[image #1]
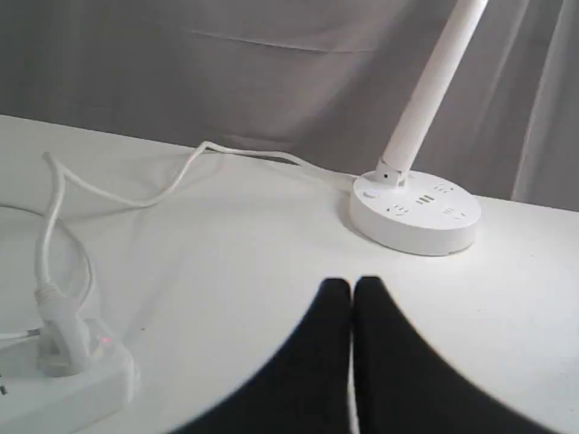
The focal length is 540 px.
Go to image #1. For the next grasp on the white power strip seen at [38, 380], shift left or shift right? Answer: left
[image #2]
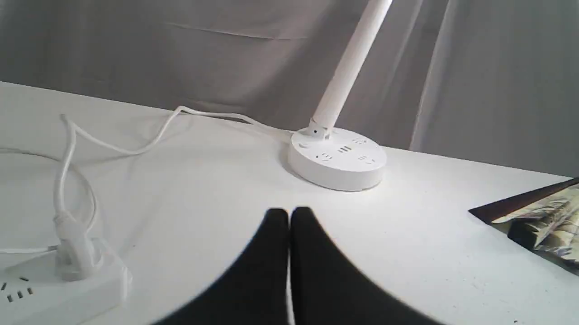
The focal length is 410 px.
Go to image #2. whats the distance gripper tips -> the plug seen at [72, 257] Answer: around 0.260 m
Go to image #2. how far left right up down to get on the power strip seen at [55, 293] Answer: 0.169 m left; 0.141 m down
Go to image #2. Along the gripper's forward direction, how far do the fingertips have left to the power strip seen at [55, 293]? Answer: around 0.142 m
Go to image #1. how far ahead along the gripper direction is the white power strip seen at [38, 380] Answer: around 0.148 m
